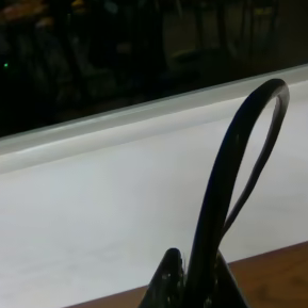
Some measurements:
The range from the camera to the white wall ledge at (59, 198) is 54 centimeters.
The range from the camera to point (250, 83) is 51 centimeters.
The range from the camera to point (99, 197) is 55 centimeters.
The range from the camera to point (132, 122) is 50 centimeters.
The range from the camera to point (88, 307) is 71 centimeters.
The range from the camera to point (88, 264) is 63 centimeters.
